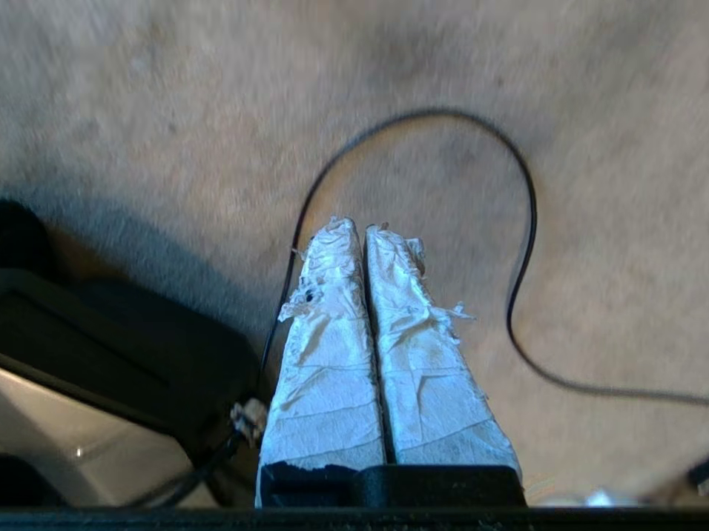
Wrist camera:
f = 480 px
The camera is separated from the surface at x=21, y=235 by 42.0cm.
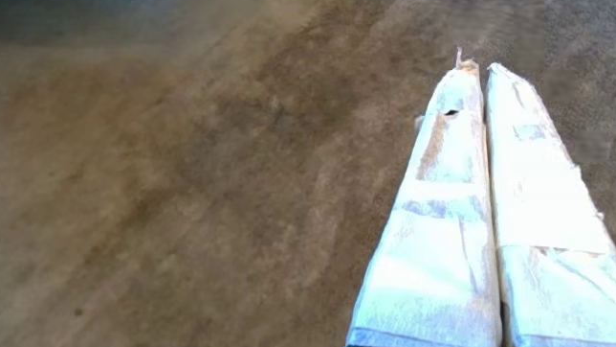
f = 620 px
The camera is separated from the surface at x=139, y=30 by 88.0cm.
